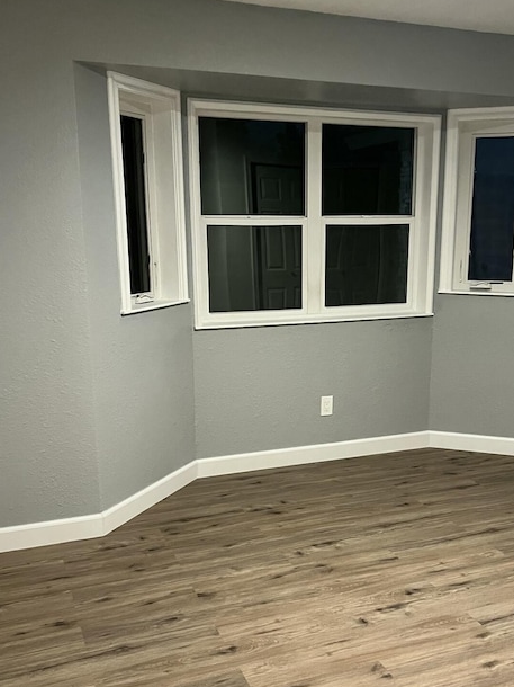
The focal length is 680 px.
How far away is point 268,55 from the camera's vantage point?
3.26m

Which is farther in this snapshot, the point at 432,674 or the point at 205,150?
the point at 205,150

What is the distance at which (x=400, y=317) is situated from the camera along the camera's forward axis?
4307 mm

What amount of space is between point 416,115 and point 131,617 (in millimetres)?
3202

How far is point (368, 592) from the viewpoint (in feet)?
9.12

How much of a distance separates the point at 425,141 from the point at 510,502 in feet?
7.34

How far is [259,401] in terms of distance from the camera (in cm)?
408

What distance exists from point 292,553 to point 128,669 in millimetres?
1011

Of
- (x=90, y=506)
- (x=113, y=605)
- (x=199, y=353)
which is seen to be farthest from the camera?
(x=199, y=353)

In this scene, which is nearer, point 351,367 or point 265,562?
point 265,562

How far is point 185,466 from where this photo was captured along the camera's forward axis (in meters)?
3.95

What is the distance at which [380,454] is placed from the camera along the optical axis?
4.39m

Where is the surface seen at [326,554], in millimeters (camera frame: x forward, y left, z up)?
(3113, -325, -980)

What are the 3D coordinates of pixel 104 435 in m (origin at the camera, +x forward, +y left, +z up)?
(3.31, 0.74, -0.44)

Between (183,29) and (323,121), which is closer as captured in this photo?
(183,29)

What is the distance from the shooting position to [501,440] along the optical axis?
170 inches

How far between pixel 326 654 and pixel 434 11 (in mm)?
2927

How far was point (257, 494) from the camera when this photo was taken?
380cm

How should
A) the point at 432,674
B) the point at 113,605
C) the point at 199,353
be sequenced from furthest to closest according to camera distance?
the point at 199,353
the point at 113,605
the point at 432,674

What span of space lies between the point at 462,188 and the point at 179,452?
2427 mm

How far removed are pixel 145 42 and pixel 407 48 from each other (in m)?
1.36

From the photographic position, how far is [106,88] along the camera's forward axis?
3167 millimetres

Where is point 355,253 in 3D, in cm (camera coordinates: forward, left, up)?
(428, -63, 57)
